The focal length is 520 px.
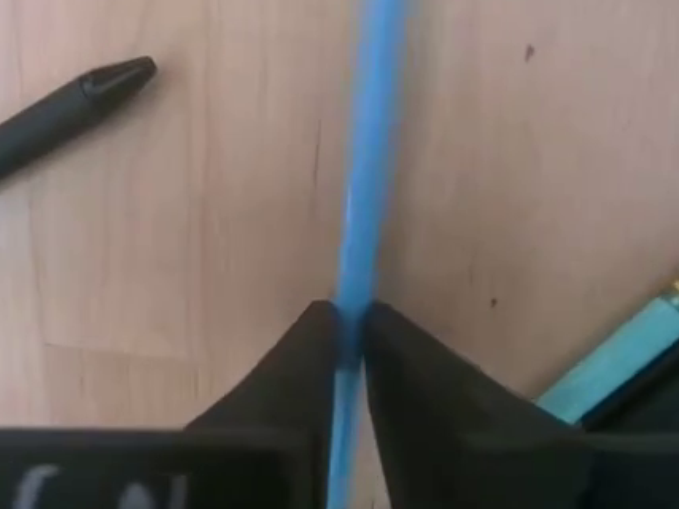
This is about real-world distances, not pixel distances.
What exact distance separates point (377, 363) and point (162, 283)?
1.94 inches

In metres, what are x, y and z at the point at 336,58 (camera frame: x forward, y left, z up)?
(0.093, 0.001, 0.036)

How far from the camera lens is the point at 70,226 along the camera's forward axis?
0.108m

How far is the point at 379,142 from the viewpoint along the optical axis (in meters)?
0.095

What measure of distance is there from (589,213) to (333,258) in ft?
0.154

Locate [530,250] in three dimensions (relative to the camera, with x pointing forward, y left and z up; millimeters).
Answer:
(97, -35, 1)

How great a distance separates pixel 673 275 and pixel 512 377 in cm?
3.3

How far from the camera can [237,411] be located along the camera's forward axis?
0.060m

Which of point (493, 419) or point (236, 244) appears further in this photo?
point (236, 244)

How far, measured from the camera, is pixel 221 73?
0.096 metres

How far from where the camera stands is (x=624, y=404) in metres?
0.099

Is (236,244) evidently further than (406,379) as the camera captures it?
Yes

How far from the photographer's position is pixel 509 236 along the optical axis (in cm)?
9.7

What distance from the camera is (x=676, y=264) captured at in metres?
0.094

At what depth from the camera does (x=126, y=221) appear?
106 millimetres

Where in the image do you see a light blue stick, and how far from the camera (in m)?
[369, 112], 0.093 m

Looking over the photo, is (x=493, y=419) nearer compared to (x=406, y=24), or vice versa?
(x=493, y=419)

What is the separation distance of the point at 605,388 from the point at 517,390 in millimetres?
15
